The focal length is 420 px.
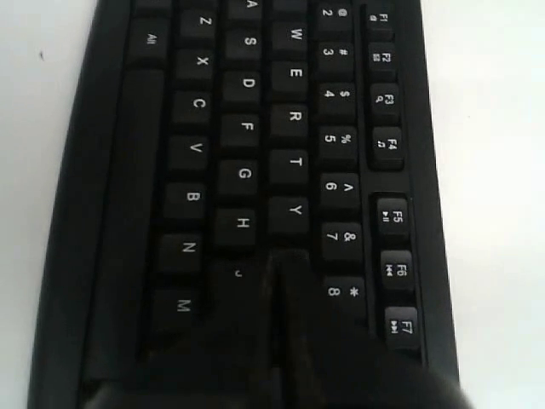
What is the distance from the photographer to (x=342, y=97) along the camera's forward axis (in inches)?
6.55

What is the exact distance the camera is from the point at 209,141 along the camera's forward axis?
0.528ft

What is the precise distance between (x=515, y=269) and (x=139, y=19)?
0.614ft

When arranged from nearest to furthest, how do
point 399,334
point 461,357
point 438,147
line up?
point 399,334
point 461,357
point 438,147

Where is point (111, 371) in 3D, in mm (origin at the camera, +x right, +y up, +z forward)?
(-51, -59, 135)

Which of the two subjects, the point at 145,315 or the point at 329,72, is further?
the point at 329,72

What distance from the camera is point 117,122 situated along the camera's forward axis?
164mm

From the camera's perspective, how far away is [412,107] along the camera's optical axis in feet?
0.553

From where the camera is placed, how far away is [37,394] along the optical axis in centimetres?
13.5

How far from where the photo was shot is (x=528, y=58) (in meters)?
0.201

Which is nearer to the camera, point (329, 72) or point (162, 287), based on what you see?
point (162, 287)

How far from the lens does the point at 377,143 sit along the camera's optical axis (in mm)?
160

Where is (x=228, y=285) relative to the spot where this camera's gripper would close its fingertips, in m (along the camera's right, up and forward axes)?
(-0.016, 0.000, 0.024)

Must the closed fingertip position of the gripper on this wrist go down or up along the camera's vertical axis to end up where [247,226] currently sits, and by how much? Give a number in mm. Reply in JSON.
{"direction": "up", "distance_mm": 20}

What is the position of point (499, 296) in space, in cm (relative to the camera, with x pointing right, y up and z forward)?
(9.1, -4.4, 17.0)

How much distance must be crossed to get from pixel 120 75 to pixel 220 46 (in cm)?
4.2

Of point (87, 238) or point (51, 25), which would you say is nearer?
point (87, 238)

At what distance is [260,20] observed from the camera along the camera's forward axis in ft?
0.580

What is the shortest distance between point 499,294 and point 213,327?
14.1cm

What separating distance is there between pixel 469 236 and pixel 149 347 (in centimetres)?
13.2

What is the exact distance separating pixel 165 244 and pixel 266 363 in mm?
93

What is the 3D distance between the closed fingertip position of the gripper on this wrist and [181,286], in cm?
4.1

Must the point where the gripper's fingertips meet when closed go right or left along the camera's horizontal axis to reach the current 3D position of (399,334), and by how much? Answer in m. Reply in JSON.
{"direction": "right", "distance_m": 0.041}

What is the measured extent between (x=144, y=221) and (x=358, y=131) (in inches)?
3.46

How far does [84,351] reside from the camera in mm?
138

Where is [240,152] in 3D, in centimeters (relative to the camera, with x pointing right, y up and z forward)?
(-1.2, 1.3, 16.1)

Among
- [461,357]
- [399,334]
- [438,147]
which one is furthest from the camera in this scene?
[438,147]
